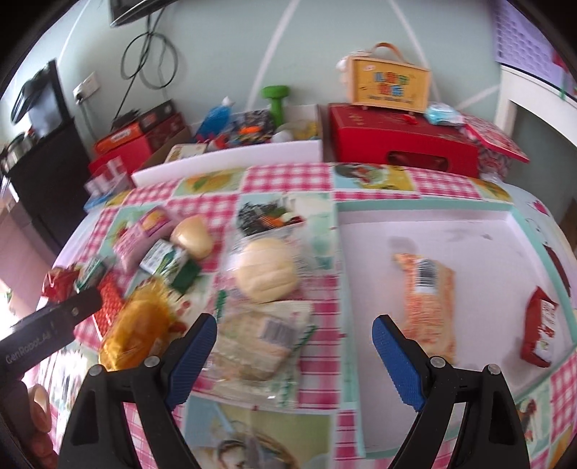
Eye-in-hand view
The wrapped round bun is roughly 55 mm across.
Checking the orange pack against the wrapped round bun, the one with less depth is the orange pack.
